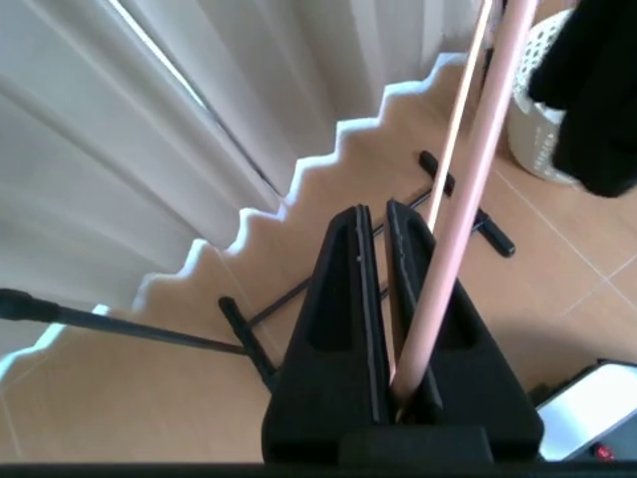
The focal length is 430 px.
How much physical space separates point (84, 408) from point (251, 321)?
2.053 ft

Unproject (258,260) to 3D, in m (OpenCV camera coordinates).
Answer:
(-0.192, 0.073, 1.431)

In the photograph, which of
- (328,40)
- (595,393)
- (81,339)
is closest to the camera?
(595,393)

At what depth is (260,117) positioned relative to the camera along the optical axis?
46.90 inches

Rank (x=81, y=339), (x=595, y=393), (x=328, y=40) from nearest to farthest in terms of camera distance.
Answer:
(x=595, y=393), (x=328, y=40), (x=81, y=339)

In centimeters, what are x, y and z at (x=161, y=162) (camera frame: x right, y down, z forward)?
(-38.5, -18.8, 109.3)

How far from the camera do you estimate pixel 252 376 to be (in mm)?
1313

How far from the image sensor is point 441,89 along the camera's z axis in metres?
1.48

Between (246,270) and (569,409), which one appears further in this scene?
(246,270)

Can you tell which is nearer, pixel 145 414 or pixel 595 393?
pixel 595 393

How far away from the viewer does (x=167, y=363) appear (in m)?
1.40

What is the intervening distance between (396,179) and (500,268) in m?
0.43

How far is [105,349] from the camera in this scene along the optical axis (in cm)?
148.0

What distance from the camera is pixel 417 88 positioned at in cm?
150.6

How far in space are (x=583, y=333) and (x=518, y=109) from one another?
2.028 ft

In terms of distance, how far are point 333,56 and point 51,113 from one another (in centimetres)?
70.6

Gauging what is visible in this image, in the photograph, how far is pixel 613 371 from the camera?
82.2cm

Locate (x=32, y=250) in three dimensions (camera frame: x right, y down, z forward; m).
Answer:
(-0.680, 0.027, 1.068)

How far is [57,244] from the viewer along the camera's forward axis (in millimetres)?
1108

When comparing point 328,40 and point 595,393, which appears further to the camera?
point 328,40

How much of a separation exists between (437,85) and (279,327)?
3.215ft

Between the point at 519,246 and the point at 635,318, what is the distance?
34.1 centimetres

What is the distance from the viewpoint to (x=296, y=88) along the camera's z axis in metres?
1.20
